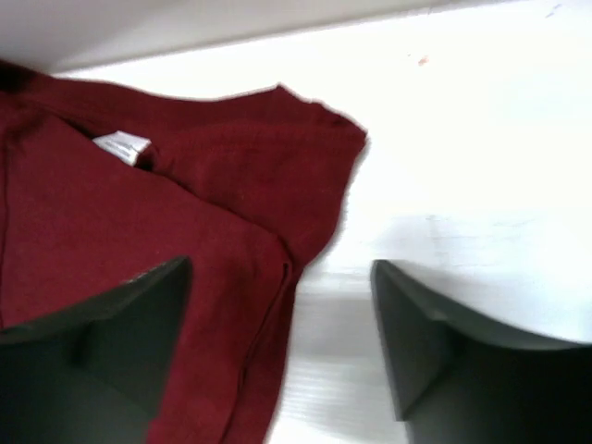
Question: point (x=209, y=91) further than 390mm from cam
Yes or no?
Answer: No

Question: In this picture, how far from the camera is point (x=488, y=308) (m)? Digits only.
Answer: 0.154

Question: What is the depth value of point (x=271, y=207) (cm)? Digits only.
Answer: 17.5

